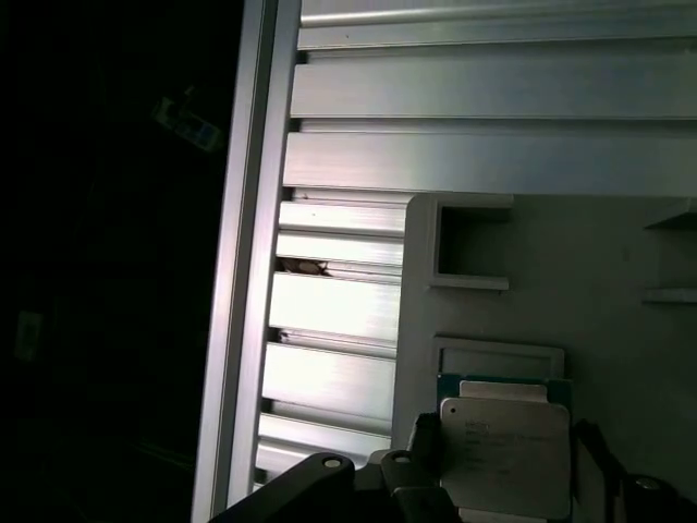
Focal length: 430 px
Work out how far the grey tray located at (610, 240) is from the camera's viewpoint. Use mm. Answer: I'd estimate 184 millimeters.
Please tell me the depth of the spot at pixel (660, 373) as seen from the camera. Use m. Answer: Roughly 0.173 meters.
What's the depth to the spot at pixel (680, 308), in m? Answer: The spot at pixel (680, 308) sits about 0.173 meters away.
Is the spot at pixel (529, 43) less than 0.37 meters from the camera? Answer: yes
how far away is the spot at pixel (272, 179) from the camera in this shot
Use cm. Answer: Roughly 23.3 centimeters.
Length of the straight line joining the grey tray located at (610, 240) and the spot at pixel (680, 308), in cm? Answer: ~3.7 centimeters
